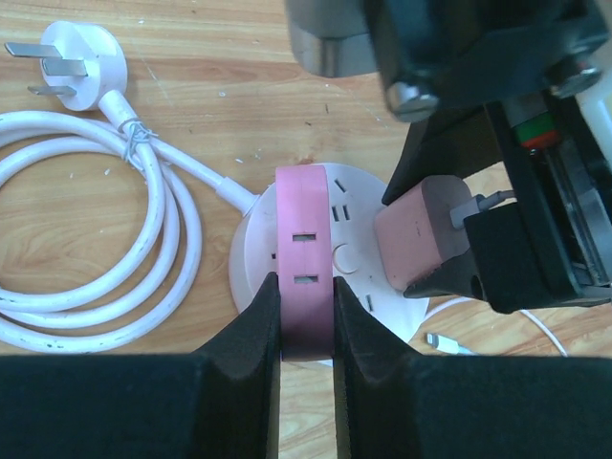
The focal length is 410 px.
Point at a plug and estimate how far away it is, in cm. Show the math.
Pixel: (77, 52)
Edge pixels: (39, 95), (125, 58)
Apparent size = sqrt((125 - 39)^2 + (95 - 58)^2) = 94 px
Physical size: about 4.1 cm
Distance = focal length * physical size / apparent size = 410 * 4.1 / 94 = 17.9 cm
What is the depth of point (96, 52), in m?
0.18
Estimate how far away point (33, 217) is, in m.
0.17
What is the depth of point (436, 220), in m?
0.17
